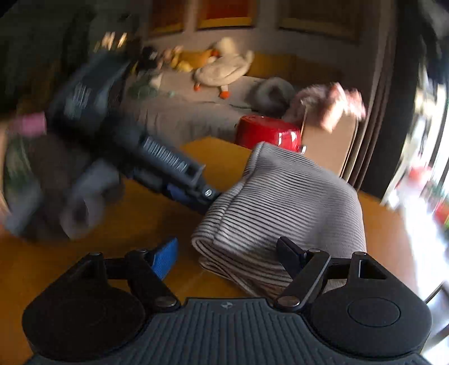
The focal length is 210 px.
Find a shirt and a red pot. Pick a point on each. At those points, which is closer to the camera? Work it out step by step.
Shirt: at (280, 202), depth ≈ 18.7 cm
Red pot: at (267, 134), depth ≈ 67.2 cm
Comparison: 18.7 < 67.2
Closer: shirt
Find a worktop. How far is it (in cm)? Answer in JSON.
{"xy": [387, 235], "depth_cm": 27.0}
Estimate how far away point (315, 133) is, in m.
0.810
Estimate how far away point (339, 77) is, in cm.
127.5
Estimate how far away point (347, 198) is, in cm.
19.1
